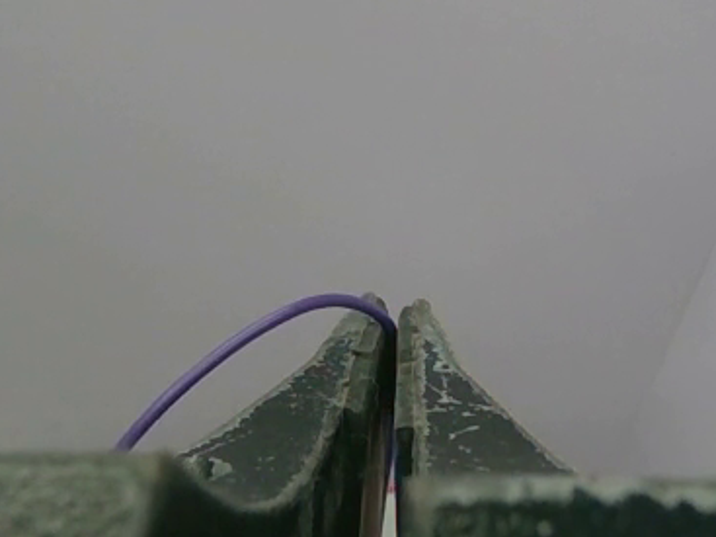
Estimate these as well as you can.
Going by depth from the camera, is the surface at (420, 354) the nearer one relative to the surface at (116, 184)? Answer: yep
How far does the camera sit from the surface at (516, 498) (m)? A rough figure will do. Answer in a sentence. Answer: It's 0.03m away.
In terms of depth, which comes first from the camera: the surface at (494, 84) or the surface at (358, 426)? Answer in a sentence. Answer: The surface at (358, 426) is closest.
